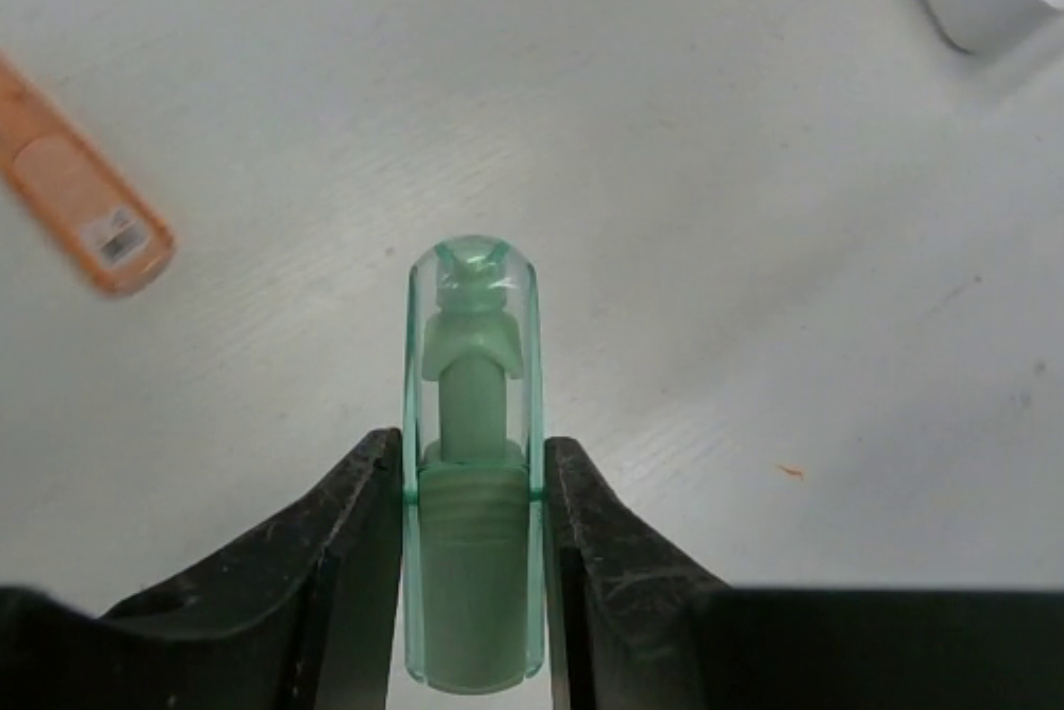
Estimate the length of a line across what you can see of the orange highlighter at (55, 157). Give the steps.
Actual size: about 2.5 cm
Edge pixels: (17, 194), (80, 134)
Size in pixels = sqrt((80 - 17)^2 + (194 - 134)^2) = 87 px
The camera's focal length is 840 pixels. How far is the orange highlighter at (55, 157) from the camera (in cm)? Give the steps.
Distance = focal length * actual size / size in pixels = 840 * 2.5 / 87 = 24.1 cm
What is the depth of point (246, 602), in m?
0.074
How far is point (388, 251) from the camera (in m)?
0.281
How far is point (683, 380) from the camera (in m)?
0.308
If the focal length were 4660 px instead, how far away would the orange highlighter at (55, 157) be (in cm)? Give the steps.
Distance = focal length * actual size / size in pixels = 4660 * 2.5 / 87 = 133.9 cm
